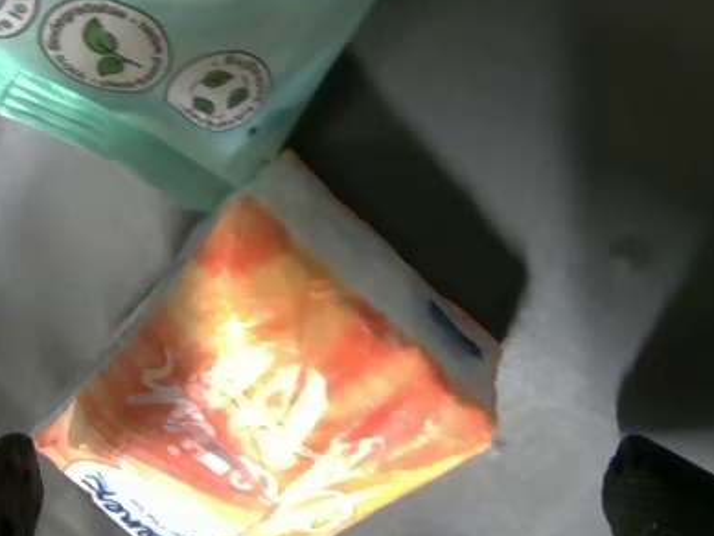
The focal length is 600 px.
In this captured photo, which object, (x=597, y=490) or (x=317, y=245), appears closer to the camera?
(x=317, y=245)

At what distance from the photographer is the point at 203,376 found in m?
0.09

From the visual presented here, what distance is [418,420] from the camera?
0.09m

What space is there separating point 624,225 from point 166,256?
84mm

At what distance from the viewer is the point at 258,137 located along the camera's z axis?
8.9 cm

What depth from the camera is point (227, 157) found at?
0.297 feet

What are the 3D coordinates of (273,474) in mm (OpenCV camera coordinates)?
(-13, 32, 92)

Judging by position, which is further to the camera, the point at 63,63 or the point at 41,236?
the point at 41,236

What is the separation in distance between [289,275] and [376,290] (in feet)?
0.04

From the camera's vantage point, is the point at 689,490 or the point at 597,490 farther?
the point at 597,490

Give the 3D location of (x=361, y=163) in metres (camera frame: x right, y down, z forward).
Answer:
(0.001, -0.018, 0.101)

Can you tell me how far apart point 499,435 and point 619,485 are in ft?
0.08

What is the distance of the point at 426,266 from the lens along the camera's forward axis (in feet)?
0.35

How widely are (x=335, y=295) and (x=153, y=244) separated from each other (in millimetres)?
54

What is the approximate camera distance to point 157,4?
65 mm

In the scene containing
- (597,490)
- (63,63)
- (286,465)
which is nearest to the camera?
(63,63)

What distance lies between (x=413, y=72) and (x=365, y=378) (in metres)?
0.05

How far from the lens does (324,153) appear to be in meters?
0.10

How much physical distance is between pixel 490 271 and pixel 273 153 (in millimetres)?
41

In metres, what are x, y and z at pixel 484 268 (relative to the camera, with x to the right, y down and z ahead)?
(0.021, 0.000, 0.103)

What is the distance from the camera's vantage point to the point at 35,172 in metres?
0.12

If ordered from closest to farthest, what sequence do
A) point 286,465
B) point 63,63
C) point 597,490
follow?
point 63,63 → point 286,465 → point 597,490

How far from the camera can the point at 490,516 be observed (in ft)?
0.40
